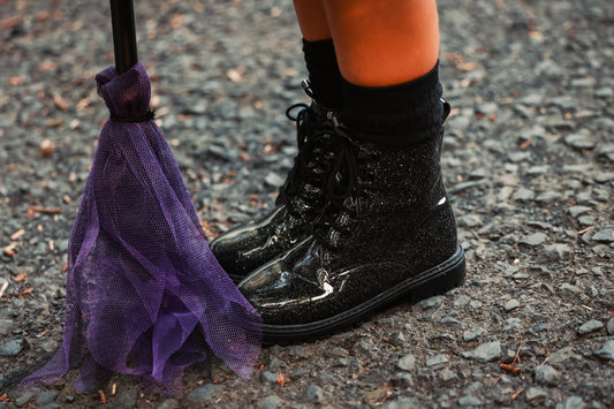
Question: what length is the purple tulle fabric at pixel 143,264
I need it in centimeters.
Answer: 28.7 centimeters.

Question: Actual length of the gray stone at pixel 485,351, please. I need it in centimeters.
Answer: 3.3 centimeters.

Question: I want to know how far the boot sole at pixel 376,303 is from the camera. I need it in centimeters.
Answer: 92.0 centimeters.

